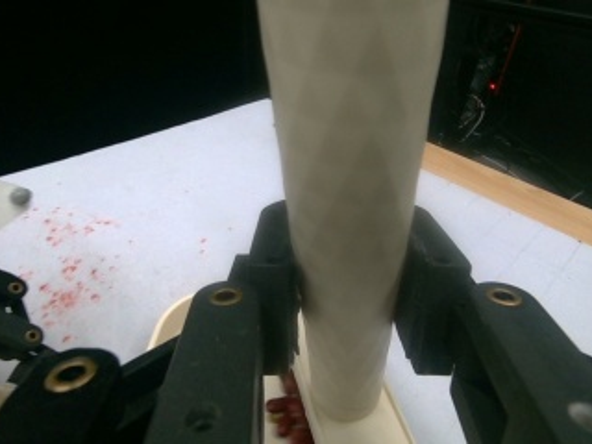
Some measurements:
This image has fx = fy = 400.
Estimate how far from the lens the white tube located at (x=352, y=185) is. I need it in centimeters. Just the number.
6.6
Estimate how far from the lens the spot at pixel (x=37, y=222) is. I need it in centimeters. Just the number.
31.8
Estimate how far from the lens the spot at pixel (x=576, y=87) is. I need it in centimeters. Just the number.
143.0
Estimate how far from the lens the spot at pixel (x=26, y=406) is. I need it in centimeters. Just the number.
5.4
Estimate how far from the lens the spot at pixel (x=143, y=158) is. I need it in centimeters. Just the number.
40.6
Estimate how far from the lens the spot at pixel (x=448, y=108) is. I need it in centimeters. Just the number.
162.2
